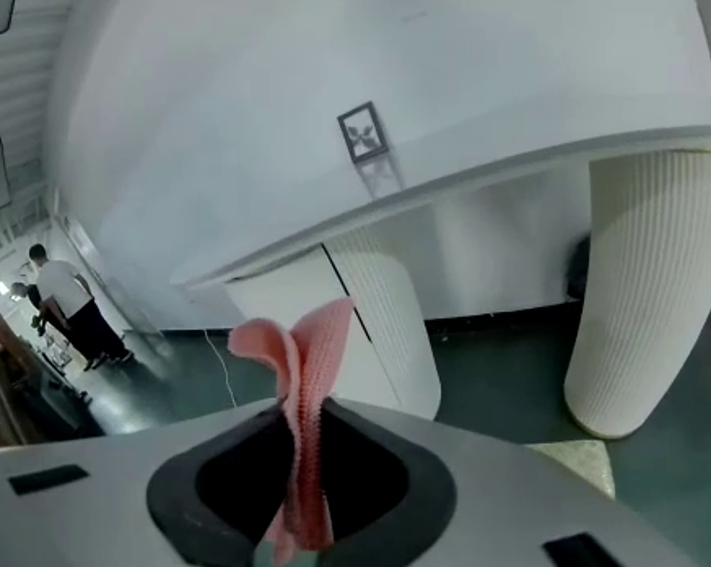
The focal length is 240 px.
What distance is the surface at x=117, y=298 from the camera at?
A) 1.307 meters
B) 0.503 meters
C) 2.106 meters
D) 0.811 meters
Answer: C
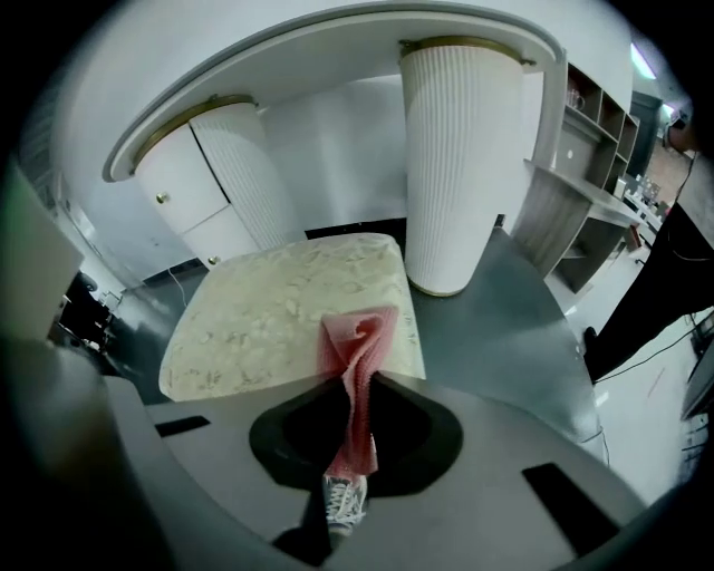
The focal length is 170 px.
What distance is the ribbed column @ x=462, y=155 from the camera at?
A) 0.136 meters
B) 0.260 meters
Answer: B
